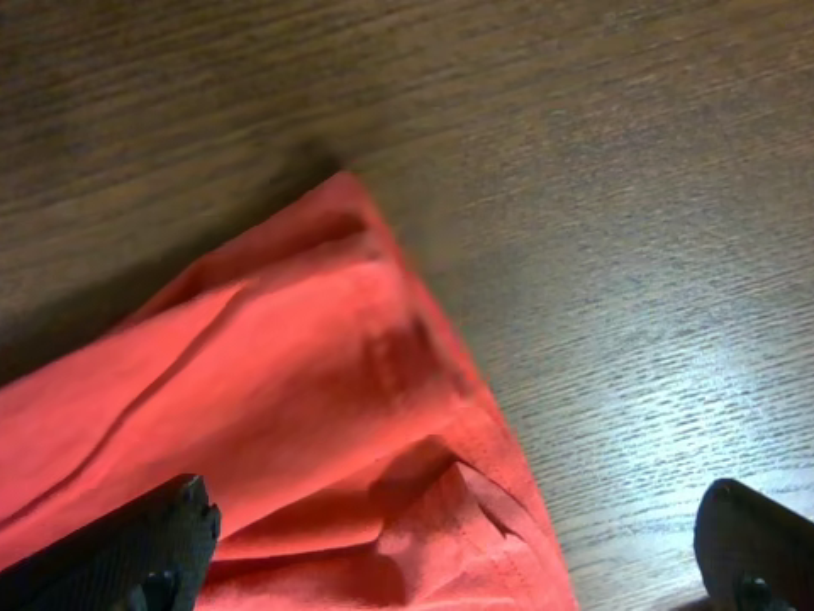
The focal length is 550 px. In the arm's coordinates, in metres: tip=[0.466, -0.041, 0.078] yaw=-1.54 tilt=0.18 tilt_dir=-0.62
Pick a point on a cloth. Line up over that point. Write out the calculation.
Cloth: pixel (284, 382)
Where the gripper would land: (427, 344)
Offset right in the image ≈ -0.044 m
Offset up in the image ≈ -0.012 m
Image right, in the arm's axes = (cos(yaw), sin(yaw)) = (cos(-1.54), sin(-1.54)) = (0.031, -1.000)
Image up, in the arm's axes = (-sin(yaw), cos(yaw)) = (1.000, 0.031)
Move = offset right * image right + offset up * image up = -0.044 * (0.031, -1.000) + (-0.012) * (1.000, 0.031) = (-0.013, 0.044) m
New position = tip + move = (0.466, -0.041) + (-0.013, 0.044) = (0.453, 0.003) m
Length of the move = sqrt((-0.013)^2 + 0.044^2) = 0.046 m
Lined up already (within 0.02 m)? 0.046 >= 0.02, so no
